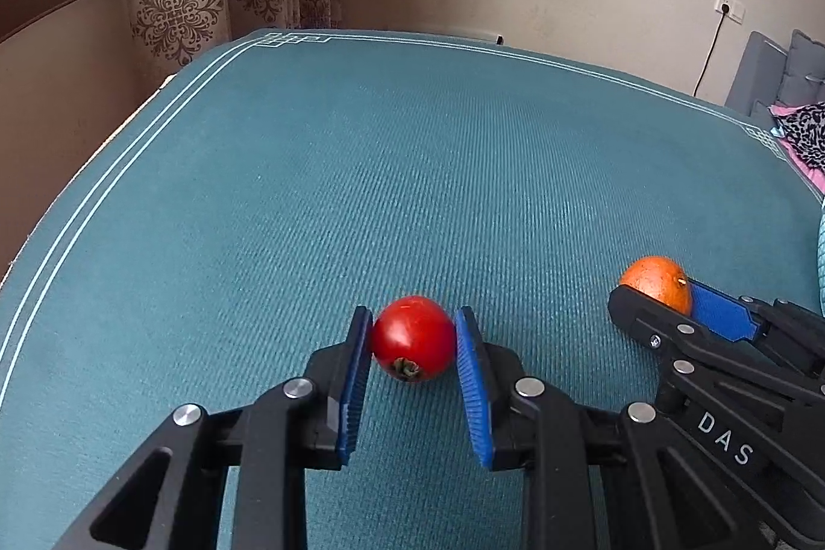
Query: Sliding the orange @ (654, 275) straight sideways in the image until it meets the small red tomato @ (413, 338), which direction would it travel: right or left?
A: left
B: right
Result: A: left
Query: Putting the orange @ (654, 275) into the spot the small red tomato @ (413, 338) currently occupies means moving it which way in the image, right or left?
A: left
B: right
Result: A: left
